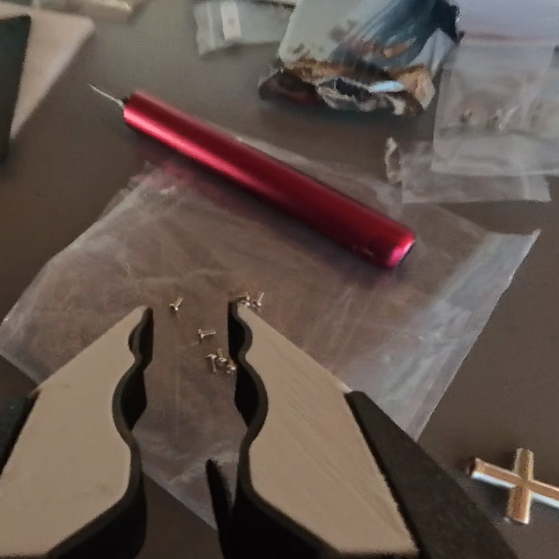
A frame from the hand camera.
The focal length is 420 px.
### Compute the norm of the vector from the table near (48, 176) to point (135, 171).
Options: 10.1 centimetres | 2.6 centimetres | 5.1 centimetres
5.1 centimetres

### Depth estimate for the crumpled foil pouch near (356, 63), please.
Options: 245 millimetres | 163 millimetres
245 millimetres

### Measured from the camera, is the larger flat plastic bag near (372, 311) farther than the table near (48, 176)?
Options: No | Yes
No

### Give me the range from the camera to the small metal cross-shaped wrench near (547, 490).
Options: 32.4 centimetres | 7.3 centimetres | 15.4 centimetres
15.4 centimetres

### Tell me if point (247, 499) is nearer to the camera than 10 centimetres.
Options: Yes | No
Yes

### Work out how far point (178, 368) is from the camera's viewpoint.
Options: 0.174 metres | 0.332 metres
0.174 metres

